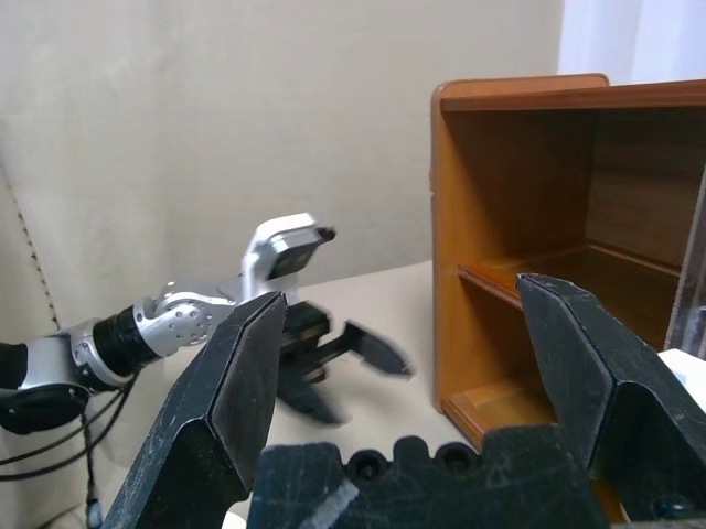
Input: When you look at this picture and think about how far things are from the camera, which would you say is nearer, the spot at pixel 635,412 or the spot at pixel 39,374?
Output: the spot at pixel 635,412
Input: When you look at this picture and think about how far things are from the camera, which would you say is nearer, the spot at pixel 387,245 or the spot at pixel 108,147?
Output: the spot at pixel 108,147
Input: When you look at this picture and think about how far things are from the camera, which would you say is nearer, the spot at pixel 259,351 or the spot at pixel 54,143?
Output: the spot at pixel 259,351
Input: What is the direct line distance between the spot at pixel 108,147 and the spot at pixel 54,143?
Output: 7.4 cm
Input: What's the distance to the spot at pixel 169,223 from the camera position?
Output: 72.8 cm
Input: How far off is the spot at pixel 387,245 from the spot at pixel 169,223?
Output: 41.1 cm
